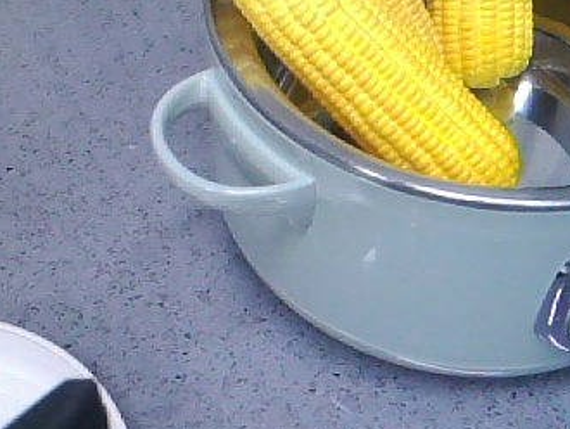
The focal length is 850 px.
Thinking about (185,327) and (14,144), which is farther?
(14,144)

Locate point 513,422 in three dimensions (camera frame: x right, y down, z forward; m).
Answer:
(0.102, 0.093, 0.376)

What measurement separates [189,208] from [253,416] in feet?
0.412

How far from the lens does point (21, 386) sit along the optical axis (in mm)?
380

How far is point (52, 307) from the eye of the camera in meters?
0.425

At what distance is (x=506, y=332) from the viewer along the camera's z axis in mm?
327

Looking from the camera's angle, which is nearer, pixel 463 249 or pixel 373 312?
pixel 463 249

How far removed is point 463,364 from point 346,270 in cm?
6.5

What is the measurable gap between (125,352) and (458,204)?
19.3 cm

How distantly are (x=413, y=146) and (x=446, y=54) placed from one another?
0.289 ft

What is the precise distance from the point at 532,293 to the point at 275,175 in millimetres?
104

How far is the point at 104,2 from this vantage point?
0.574m

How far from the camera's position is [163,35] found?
55.2 cm

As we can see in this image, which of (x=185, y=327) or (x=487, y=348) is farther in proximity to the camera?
(x=185, y=327)

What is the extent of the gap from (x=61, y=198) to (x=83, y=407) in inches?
14.68

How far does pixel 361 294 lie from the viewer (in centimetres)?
33.7

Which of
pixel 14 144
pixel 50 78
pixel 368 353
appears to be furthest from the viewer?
pixel 50 78

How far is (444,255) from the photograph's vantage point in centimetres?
30.2

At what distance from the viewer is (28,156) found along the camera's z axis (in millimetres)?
488

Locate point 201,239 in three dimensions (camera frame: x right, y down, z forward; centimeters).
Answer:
(-4.3, 1.3, 44.7)

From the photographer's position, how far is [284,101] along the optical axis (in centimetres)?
32.2

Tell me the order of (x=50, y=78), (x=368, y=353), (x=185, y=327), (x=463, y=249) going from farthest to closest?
1. (x=50, y=78)
2. (x=185, y=327)
3. (x=368, y=353)
4. (x=463, y=249)

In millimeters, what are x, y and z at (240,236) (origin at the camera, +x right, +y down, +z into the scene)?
(-19, 10, 382)
